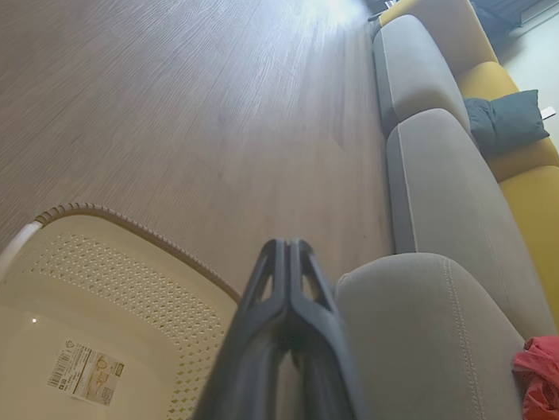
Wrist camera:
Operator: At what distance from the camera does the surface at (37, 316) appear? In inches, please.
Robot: 17.8
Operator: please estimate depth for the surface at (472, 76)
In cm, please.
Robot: 238.3
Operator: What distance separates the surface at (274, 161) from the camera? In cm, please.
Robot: 99.3
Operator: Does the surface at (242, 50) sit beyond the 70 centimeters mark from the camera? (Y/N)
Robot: Y
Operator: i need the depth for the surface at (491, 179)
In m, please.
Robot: 1.536
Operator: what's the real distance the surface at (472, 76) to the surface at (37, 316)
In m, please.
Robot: 2.625
